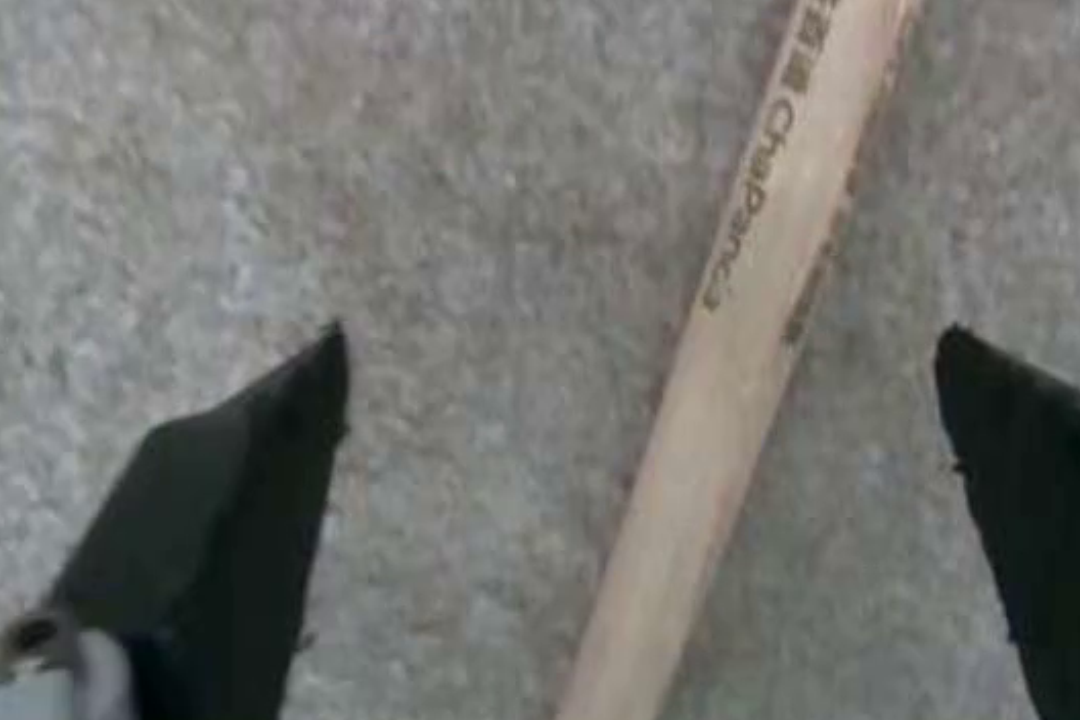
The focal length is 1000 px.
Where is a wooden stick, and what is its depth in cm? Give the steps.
Location: (614, 702)
Edges: (683, 333), (789, 371)
Span in pixels = √((789 - 683)² + (371 - 333)²) = 113 px
True span ≈ 1.5 cm
Distance from the camera = focal length × true span / span in pixels = 1000 × 1.5 / 113 = 13.3 cm
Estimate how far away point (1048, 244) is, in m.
0.137
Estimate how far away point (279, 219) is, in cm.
15.0
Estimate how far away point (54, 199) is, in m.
0.153
